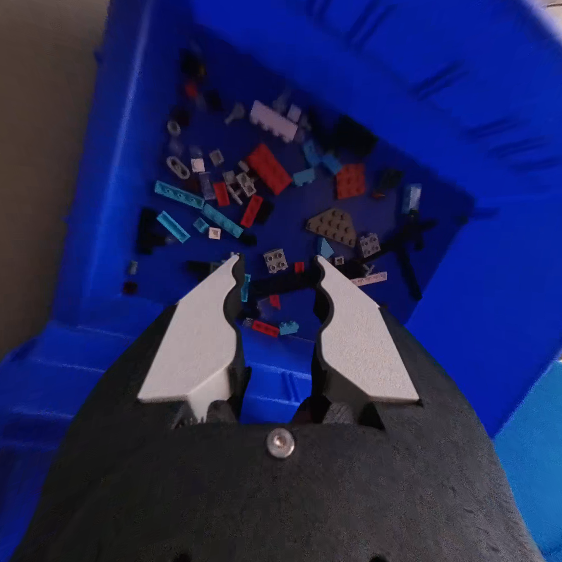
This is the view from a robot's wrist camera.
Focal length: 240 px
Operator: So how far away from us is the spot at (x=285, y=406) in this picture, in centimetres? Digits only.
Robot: 14.9
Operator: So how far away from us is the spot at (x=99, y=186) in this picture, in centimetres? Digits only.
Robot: 11.6
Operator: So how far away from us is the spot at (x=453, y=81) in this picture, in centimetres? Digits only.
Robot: 11.9
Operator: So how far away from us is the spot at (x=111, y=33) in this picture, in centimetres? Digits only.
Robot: 10.0
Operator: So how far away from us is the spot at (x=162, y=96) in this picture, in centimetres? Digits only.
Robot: 13.6
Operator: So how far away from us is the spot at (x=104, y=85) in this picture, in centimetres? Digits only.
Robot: 10.5
